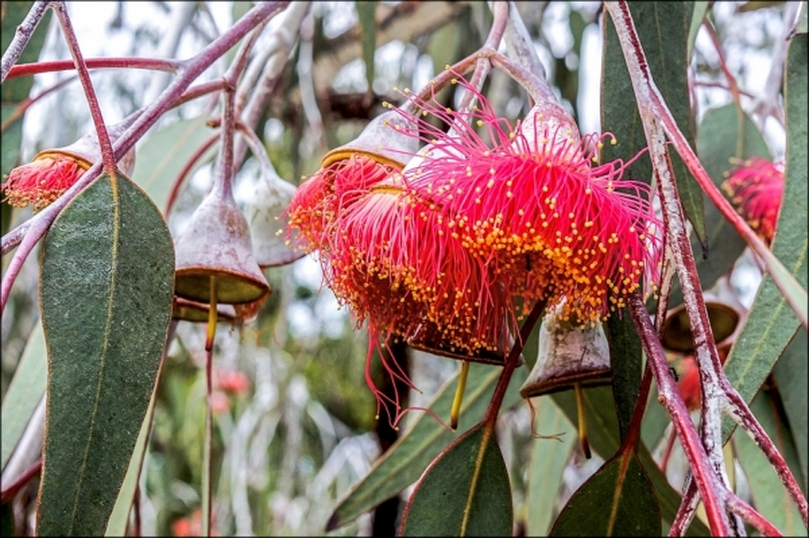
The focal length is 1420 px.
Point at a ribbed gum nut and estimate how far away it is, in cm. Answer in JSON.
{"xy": [217, 255], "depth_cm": 35.3}
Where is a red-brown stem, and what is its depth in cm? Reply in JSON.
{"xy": [96, 65], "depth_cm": 35.2}
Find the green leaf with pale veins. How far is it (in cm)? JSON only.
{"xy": [788, 248], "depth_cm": 33.7}
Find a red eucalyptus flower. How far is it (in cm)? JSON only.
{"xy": [540, 206], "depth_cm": 32.1}
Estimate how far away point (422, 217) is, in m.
0.332
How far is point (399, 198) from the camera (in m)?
0.333
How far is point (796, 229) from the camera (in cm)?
33.7
